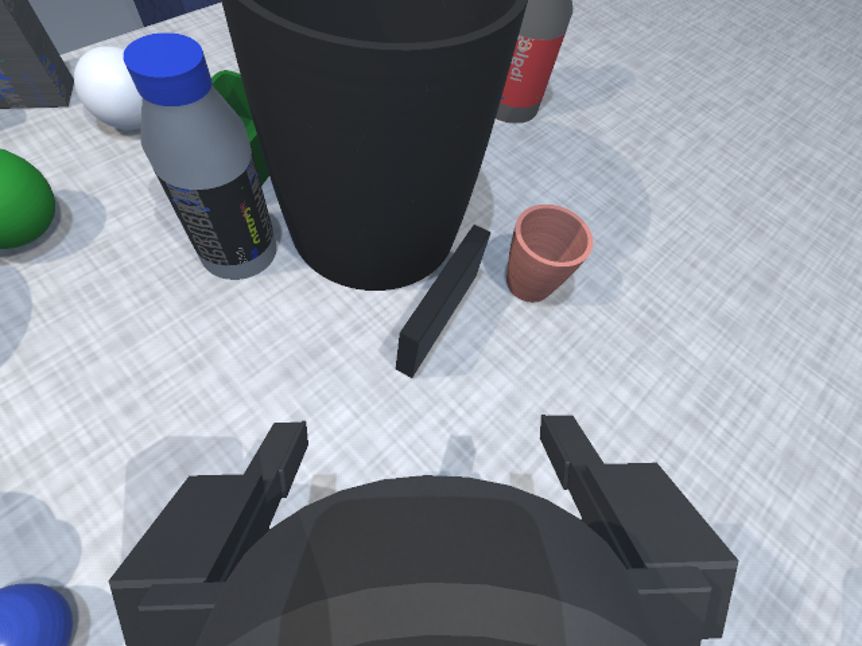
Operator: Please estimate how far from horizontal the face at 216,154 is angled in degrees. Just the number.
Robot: 68
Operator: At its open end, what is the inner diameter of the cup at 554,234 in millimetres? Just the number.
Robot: 40
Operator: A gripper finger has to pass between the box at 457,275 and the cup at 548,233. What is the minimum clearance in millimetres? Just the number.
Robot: 13
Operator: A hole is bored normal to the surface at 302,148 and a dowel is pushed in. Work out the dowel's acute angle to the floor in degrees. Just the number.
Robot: 1
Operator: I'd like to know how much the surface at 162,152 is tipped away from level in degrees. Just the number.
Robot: 68
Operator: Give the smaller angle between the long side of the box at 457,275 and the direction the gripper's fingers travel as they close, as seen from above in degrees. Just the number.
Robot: 60
